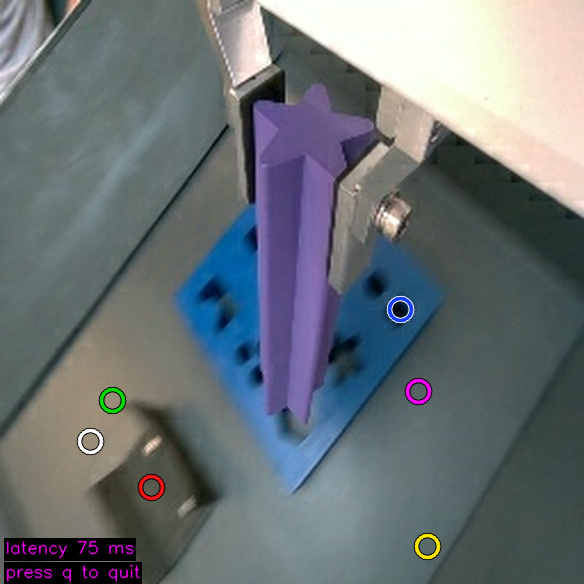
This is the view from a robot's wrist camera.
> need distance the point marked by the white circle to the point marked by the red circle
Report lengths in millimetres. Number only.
111
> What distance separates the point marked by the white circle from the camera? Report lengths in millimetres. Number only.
484
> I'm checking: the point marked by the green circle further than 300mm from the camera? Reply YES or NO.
YES
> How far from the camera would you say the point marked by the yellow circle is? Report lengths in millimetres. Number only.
376
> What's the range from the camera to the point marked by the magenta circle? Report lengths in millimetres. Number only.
413
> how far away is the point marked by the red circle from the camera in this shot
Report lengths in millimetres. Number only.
445
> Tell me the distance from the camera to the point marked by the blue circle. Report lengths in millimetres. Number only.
410
